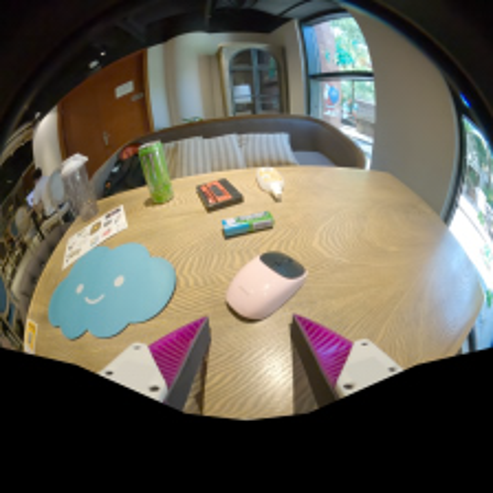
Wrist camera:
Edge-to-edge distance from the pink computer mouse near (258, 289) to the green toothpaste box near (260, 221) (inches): 3 inches
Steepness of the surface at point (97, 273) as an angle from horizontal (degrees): 1 deg
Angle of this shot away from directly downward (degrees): 48 deg
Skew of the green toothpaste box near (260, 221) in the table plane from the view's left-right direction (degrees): 16 deg
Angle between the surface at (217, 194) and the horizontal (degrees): 1 deg
